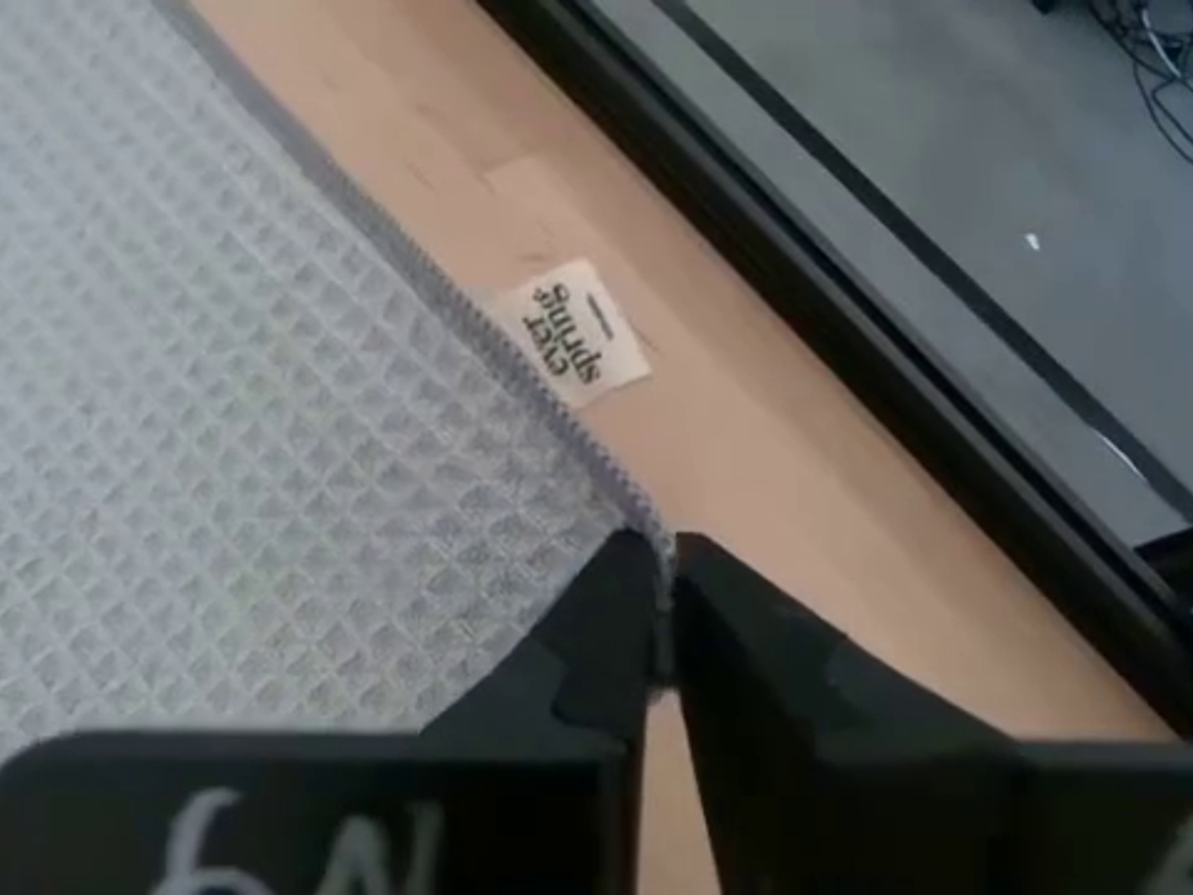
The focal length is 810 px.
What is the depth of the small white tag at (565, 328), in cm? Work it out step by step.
Real size ≈ 4.0 cm
Endpoints: (535, 279), (604, 391)
Apparent size = √((604 − 535)² + (391 − 279)²) = 132 px
Distance = focal length × real size ÷ apparent size = 810 × 4.0 ÷ 132 = 24.5 cm
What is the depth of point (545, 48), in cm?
28.0
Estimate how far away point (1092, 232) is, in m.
1.87
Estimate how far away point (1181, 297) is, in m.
1.86
